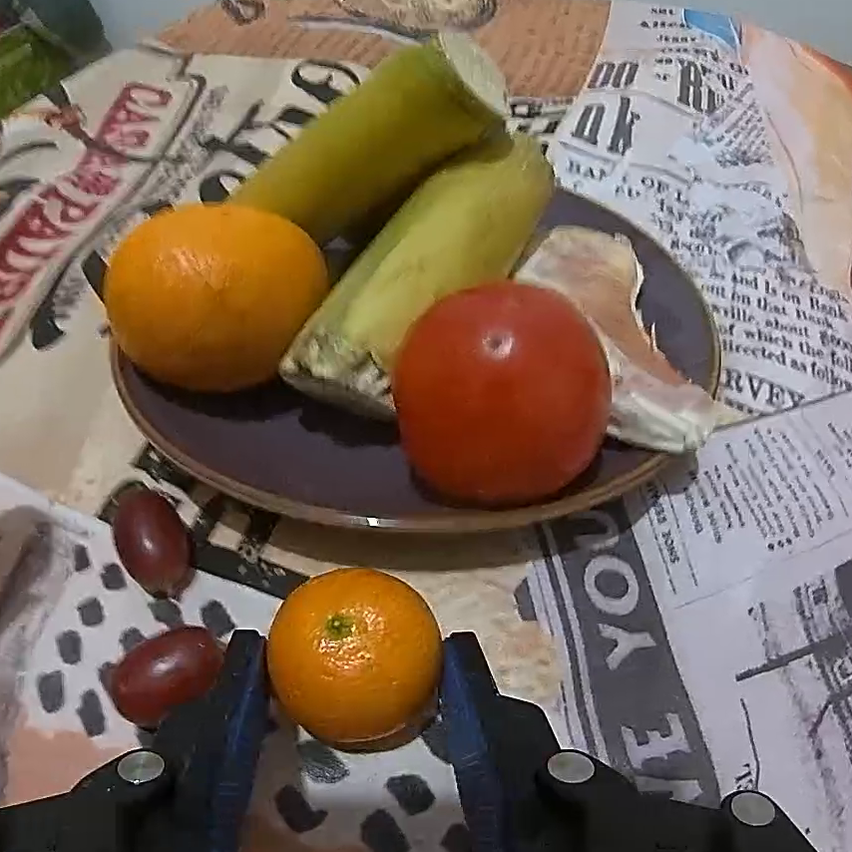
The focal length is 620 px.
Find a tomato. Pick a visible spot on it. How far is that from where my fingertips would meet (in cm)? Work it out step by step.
Where the fingertips would meet: at (353, 672), depth ~ 12.9 cm
Tomato: at (502, 374), depth ~ 11.4 cm
Forward = object depth - fingertip depth = 11.4 - 12.9 = -1.5 cm
Right of the fingertips ~ 2.8 cm
Down from the fingertips ~ -6.1 cm
Straight-line distance = sqrt(forward**2 + right**2 + down**2) = sqrt((-1.5)**2 + 2.8**2 + (-6.1)**2) = 6.9 cm
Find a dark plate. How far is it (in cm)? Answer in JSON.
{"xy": [268, 447], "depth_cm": 16.1}
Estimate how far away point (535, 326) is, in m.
0.12
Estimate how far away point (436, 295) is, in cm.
14.7
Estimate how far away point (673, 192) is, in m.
0.24
